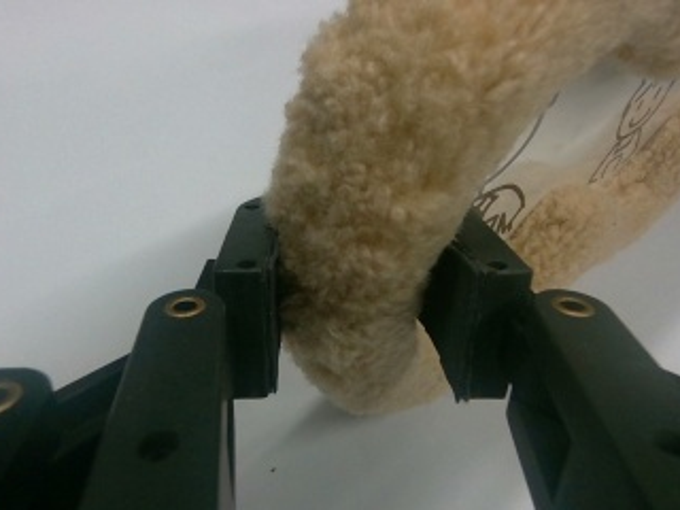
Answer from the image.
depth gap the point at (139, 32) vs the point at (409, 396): 10.5 cm.
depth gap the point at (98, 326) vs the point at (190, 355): 7.9 cm.
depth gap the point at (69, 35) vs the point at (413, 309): 13.2 cm.
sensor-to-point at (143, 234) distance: 16.8 cm.
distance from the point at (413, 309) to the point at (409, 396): 5.0 cm.
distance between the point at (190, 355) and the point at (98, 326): 9.7 cm.
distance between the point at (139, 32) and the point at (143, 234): 14.0 cm.
